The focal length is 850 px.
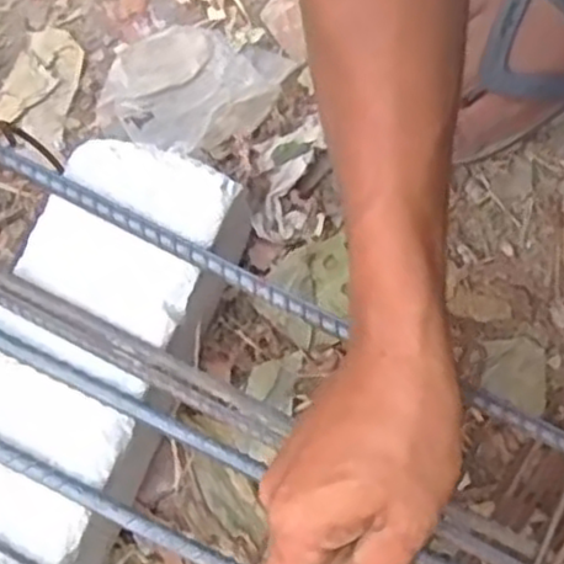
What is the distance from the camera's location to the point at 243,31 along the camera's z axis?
0.585 metres

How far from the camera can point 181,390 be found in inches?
17.91

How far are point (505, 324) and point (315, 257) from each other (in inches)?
5.25

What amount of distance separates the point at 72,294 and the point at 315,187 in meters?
0.193

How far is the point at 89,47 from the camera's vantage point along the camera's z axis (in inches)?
24.24

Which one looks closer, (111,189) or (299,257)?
(111,189)

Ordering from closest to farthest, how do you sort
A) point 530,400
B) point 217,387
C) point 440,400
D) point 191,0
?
point 440,400 < point 217,387 < point 530,400 < point 191,0

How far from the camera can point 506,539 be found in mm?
435

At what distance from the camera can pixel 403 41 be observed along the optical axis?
352 mm

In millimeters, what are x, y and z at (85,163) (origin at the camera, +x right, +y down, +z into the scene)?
(-112, -68, 491)

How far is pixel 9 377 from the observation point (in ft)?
1.536

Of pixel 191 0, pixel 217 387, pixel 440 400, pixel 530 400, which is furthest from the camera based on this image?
pixel 191 0

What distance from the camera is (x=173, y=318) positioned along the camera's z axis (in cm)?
47.2

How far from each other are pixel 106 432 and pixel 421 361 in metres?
0.195

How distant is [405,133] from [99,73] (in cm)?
33.0

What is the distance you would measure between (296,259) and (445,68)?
217 mm

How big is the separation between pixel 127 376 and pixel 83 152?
13.3cm

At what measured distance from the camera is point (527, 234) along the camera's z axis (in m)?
0.573

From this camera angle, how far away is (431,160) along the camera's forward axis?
357 millimetres

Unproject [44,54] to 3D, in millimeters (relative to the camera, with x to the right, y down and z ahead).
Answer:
(-168, -161, 610)

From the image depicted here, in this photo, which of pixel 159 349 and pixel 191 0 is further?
pixel 191 0

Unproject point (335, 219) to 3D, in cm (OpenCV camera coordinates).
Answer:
(3.7, -4.2, 57.8)
